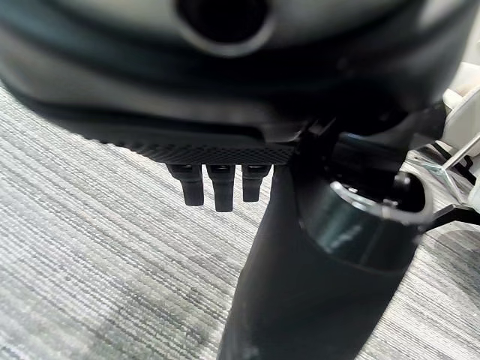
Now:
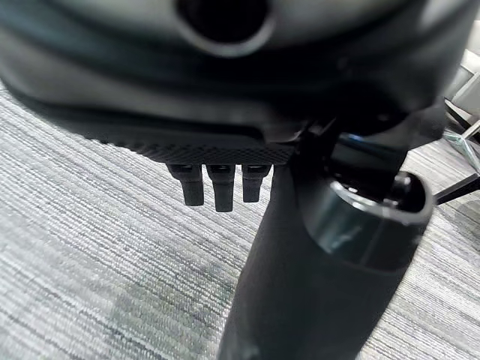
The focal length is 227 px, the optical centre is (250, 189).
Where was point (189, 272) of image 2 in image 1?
[134, 306]
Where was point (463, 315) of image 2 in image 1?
[441, 355]
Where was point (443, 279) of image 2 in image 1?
[420, 314]
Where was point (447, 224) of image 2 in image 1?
[426, 255]
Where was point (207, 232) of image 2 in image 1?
[163, 260]
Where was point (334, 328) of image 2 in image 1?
on the gripper
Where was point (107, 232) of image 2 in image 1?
[47, 259]
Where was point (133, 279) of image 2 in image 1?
[67, 313]
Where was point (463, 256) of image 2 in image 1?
[442, 289]
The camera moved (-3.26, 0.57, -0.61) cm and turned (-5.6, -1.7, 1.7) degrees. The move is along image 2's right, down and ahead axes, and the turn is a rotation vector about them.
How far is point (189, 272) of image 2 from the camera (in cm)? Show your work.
In image 1: (134, 306)
Lens distortion: small
Without the rotation = (134, 306) rotated by (5.6, 1.7, -1.7) degrees = (150, 281)
Parallax in x = 150 - 189 = -39 px
Pixels from centre = 150 - 250 = -100 px
Depth = (focal length × move right - pixels from centre × move ahead) / parallax = (227 × (-3.26) - (-100) × (-0.61)) / (-39) = (-740.02 - 61) / (-39) = -801.02 / (-39) = 20.5 cm
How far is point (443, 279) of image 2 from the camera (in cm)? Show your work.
In image 1: (420, 314)
Lens distortion: small
Without the rotation = (420, 314) rotated by (5.6, 1.7, -1.7) degrees = (426, 284)
Parallax in x = 426 - 443 = -17 px
Pixels from centre = 426 - 250 = 176 px
Depth = (focal length × move right - pixels from centre × move ahead) / parallax = (227 × (-3.26) - 176 × (-0.61)) / (-17) = (-740.02 - (-107.36)) / (-17) = -632.66 / (-17) = 37.2 cm
